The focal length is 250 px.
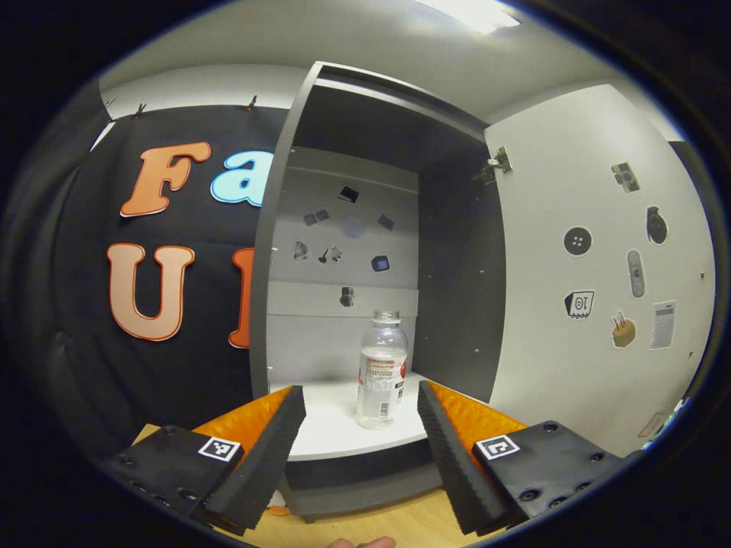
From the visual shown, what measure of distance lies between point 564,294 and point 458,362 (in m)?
0.26

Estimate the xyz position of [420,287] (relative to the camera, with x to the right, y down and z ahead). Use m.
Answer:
(0.132, 0.036, 0.577)

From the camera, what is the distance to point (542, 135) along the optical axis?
25.6 cm

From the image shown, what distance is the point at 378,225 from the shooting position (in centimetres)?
57.9

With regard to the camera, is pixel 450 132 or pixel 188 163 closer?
pixel 450 132

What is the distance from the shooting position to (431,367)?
0.49 metres

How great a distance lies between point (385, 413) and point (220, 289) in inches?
19.81

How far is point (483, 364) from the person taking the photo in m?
0.36

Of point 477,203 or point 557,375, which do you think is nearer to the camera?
point 557,375

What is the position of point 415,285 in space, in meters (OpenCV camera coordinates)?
(0.121, 0.030, 0.588)

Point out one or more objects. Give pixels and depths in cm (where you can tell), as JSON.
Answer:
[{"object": "cabinet door", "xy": [598, 288]}, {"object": "clear water bottle", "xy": [382, 371]}, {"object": "shelf", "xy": [330, 426], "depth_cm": 28.2}]

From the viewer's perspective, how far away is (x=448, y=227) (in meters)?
0.51

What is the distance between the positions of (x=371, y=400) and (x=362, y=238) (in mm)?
390

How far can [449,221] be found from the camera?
51.0 cm

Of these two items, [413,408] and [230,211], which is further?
[230,211]

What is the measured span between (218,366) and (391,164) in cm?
77.3

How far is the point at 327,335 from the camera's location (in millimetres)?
489

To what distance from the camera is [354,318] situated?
0.51 meters
